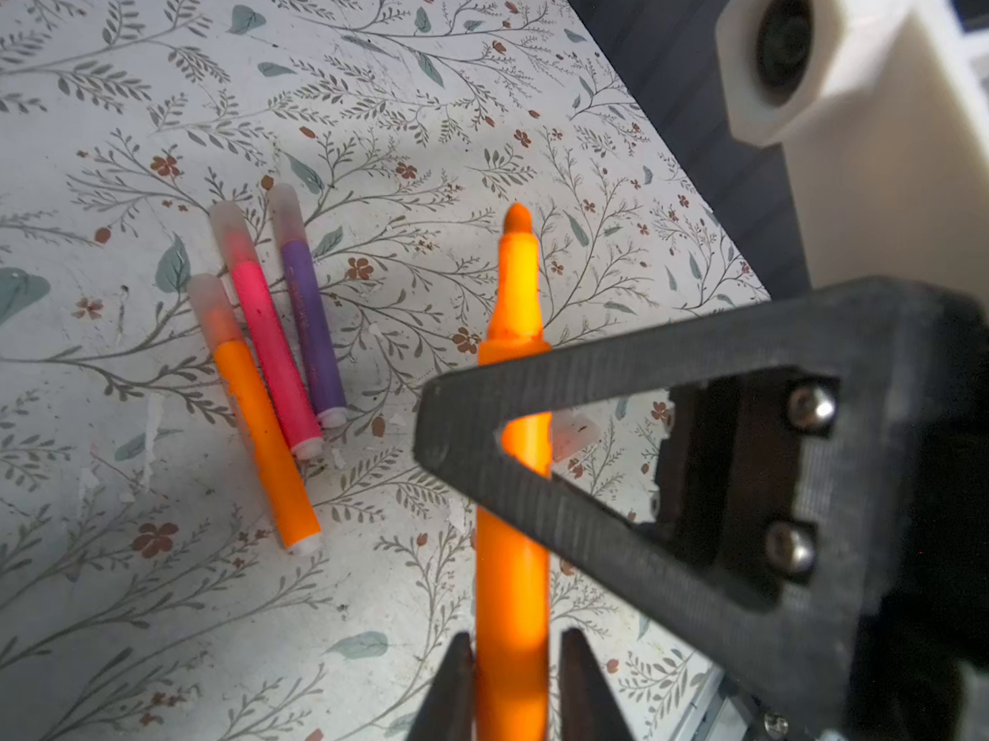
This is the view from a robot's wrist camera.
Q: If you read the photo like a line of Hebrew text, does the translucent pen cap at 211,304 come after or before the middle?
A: After
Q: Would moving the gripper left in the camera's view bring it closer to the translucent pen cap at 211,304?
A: Yes
